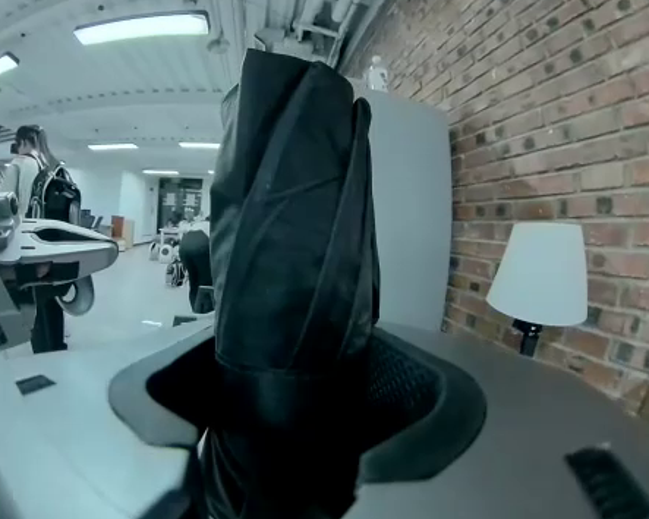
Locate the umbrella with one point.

(x=296, y=283)

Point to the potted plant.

This image doesn't seem to have a potted plant in it.

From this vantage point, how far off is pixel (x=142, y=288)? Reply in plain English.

From the look of it, pixel (x=142, y=288) is 2520 mm from the camera.

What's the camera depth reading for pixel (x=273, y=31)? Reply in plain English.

The camera depth at pixel (x=273, y=31) is 1219 mm.

